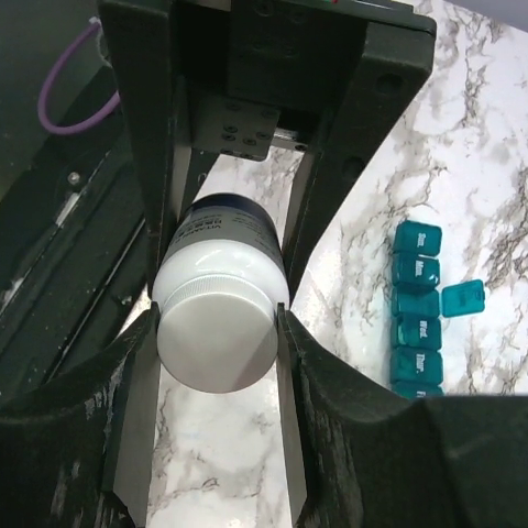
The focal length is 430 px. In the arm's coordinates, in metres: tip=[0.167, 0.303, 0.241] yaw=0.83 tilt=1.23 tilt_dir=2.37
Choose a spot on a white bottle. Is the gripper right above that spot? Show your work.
White bottle: at (220, 285)
Going straight down, the gripper lands at: (219, 323)
Gap right in the image ≈ 0.000 m
Gap up in the image ≈ 0.008 m
Image right, in the arm's axes = (cos(yaw), sin(yaw)) = (cos(0.83), sin(0.83)) = (0.675, 0.738)
Image up, in the arm's axes = (-sin(yaw), cos(yaw)) = (-0.738, 0.675)
Move = gap right × image right + gap up × image up = 0.000 × (0.675, 0.738) + 0.008 × (-0.738, 0.675) = (-0.006, 0.005) m
Target = tip + move = (0.167, 0.303) + (-0.006, 0.005) = (0.161, 0.308) m
Length of the move = √((-0.006)² + 0.005²) = 0.008 m
Lined up (within 0.02 m)? 0.008 < 0.02, so yes
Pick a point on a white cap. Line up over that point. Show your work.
White cap: at (218, 338)
Going straight down, the gripper lands at: (219, 323)
Gap right in the image ≈ 0.000 m
Gap up in the image ≈ -0.007 m
Image right, in the arm's axes = (cos(yaw), sin(yaw)) = (cos(0.83), sin(0.83)) = (0.675, 0.738)
Image up, in the arm's axes = (-sin(yaw), cos(yaw)) = (-0.738, 0.675)
Move = gap right × image right + gap up × image up = 0.000 × (0.675, 0.738) + (-0.007) × (-0.738, 0.675) = (0.005, -0.005) m
Target = tip + move = (0.167, 0.303) + (0.005, -0.005) = (0.172, 0.298) m
Length of the move = √(0.005² + (-0.005)²) = 0.007 m
Lined up before moving (within 0.02 m)? 0.007 < 0.02, so yes
